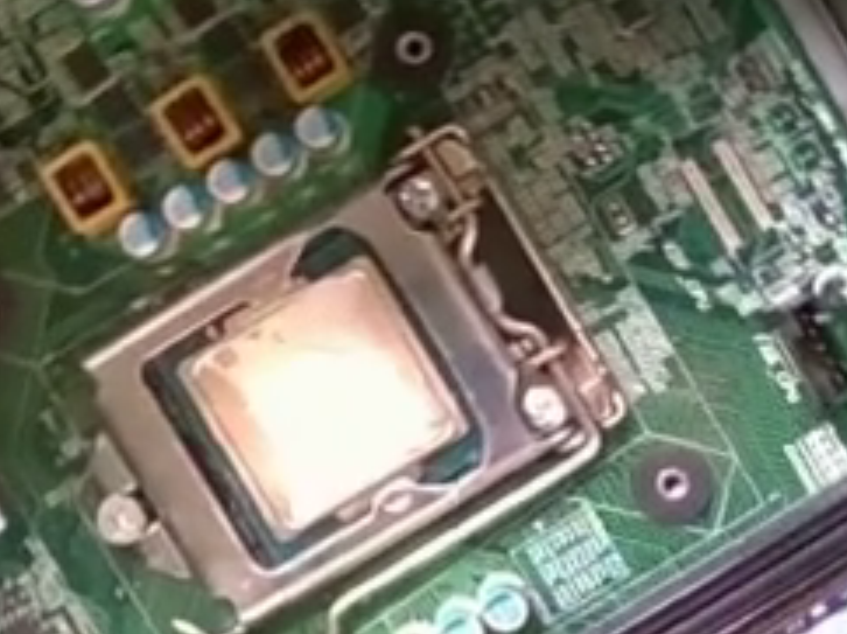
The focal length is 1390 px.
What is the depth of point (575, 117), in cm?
20.6
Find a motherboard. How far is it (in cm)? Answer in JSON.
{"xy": [190, 222], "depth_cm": 19.7}
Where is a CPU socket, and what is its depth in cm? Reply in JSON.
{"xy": [383, 380], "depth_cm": 20.1}
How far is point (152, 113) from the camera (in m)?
0.203
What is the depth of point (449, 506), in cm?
20.3
